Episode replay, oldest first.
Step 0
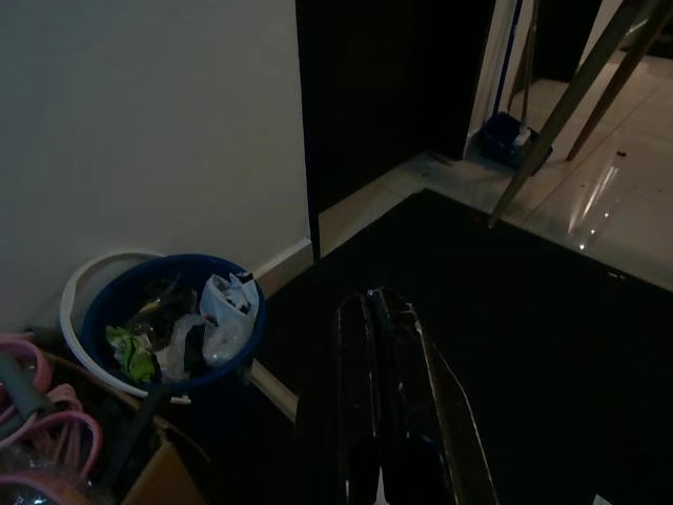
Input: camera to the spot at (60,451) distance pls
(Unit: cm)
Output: 56.0
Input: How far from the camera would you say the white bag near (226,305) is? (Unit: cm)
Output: 75.1
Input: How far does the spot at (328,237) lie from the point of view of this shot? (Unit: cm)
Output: 128.1
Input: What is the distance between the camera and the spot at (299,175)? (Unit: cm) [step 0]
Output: 103.7
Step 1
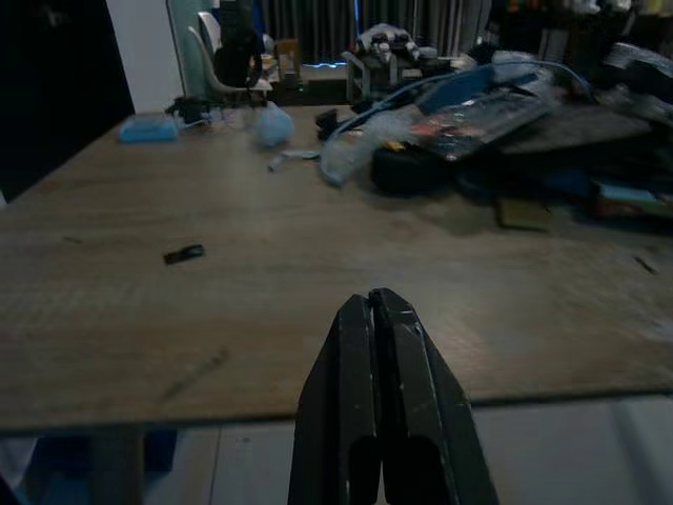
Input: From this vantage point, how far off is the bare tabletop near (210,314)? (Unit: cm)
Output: 27.2
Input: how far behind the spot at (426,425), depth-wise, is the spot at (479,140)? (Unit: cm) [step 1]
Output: 33.5
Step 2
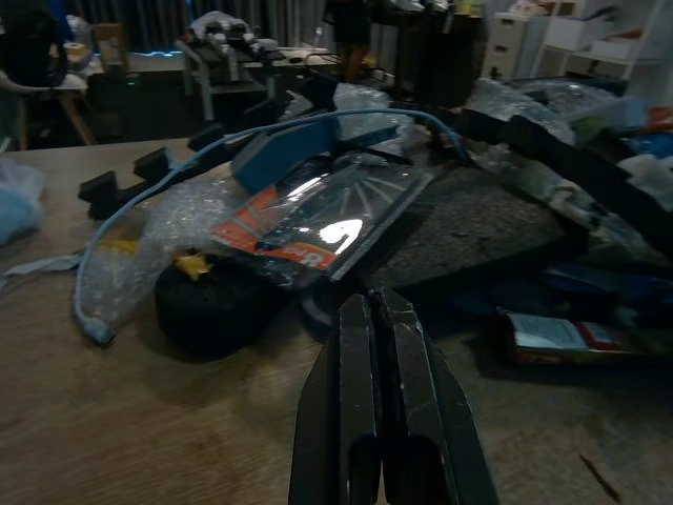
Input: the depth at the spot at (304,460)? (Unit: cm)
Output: 6.7
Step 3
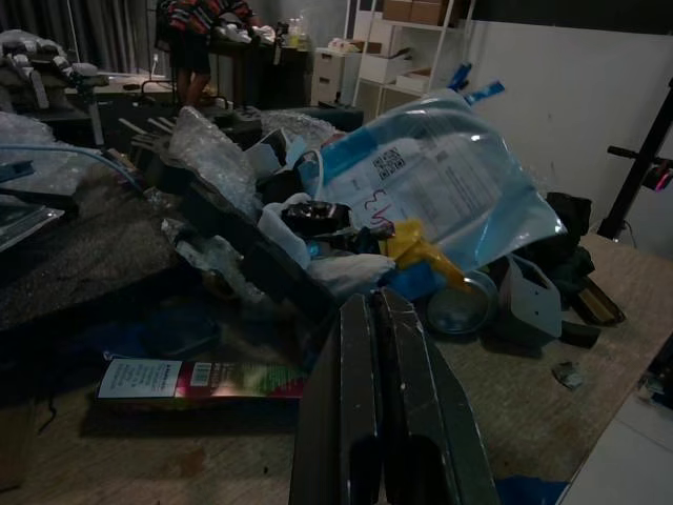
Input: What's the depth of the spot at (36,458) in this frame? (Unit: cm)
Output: 20.4
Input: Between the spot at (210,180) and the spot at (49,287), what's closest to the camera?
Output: spot at (49,287)
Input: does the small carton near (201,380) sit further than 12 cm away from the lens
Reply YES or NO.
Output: YES
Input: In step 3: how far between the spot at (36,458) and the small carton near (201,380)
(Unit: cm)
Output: 8.1
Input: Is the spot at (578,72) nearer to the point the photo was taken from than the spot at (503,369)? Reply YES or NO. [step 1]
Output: NO
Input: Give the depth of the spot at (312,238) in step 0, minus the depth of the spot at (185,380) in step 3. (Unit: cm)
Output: 94.3
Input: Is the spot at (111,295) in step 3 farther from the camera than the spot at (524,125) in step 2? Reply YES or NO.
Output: NO
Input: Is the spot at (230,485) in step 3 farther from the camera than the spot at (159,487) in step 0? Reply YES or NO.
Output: NO
